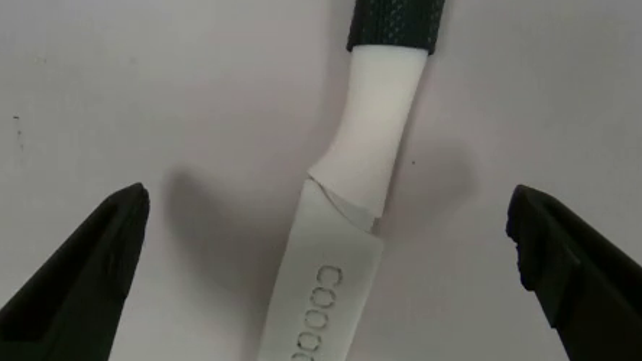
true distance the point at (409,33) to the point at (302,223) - 54 millimeters
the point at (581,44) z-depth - 127 millimeters
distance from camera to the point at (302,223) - 125 millimeters
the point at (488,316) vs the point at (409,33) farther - The point at (488,316)
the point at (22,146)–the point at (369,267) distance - 100 millimeters
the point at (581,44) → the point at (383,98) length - 55 millimeters
